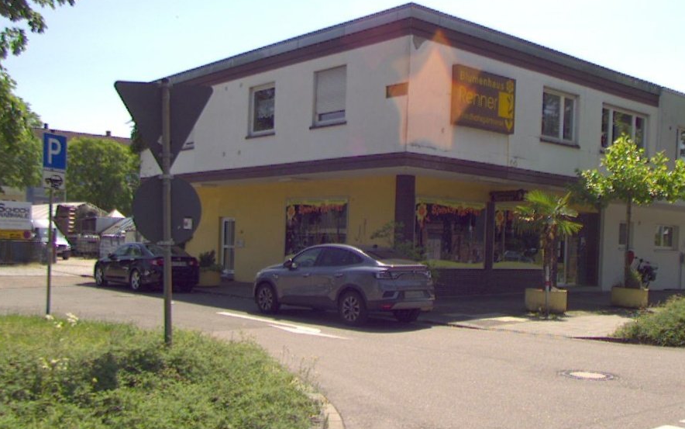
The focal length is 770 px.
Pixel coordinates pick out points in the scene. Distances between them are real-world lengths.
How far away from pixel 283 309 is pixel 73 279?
1261 centimetres

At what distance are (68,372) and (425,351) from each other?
277 inches

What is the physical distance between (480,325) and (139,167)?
1737 centimetres

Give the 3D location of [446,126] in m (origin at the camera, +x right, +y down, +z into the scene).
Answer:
(2.58, -2.06, 19.17)

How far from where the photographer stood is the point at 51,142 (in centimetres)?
1346

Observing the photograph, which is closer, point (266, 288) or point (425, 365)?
point (425, 365)

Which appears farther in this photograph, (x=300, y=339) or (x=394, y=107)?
(x=394, y=107)

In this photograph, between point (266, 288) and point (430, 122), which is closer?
point (266, 288)

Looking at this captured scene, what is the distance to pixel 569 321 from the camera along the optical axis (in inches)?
629

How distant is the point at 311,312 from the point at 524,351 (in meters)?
6.59

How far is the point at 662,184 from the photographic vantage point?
776 inches

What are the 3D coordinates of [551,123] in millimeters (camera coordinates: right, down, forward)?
(6123, -2531, 22845)

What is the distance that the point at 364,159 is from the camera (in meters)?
19.5

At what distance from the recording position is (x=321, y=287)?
51.7 ft

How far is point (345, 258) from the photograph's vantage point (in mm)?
15302

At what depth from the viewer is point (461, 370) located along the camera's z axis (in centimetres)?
987

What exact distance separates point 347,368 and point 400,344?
2644 mm

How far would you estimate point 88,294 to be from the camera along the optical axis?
20689 millimetres

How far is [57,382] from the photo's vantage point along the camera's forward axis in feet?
17.8

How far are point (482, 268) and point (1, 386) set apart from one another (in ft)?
62.6

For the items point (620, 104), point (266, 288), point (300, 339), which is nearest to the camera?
point (300, 339)

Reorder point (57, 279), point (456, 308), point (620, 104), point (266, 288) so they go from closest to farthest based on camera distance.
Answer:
point (266, 288) → point (456, 308) → point (620, 104) → point (57, 279)

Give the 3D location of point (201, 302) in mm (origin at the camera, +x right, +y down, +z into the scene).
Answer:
(-3476, 2108, 18865)
